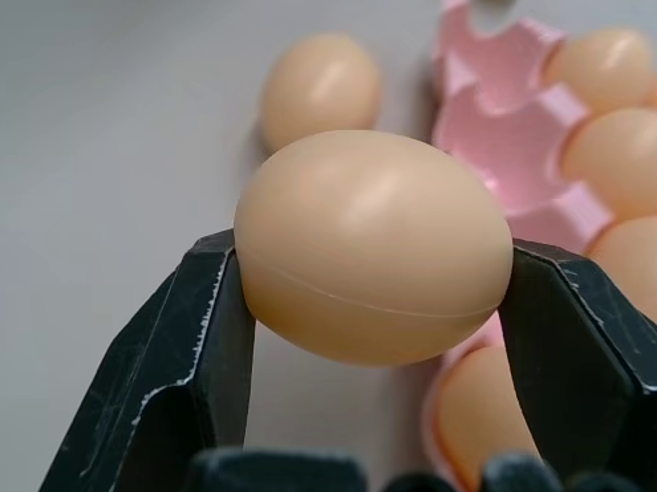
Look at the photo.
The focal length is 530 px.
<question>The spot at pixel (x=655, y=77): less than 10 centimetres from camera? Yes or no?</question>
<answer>no</answer>
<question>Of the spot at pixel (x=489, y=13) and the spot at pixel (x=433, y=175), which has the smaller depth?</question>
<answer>the spot at pixel (x=433, y=175)</answer>
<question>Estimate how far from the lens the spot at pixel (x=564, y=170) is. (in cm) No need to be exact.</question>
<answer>about 18 centimetres</answer>
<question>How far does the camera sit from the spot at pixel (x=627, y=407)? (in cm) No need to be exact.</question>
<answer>about 6 centimetres</answer>
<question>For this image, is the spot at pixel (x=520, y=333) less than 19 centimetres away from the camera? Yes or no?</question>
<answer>yes</answer>
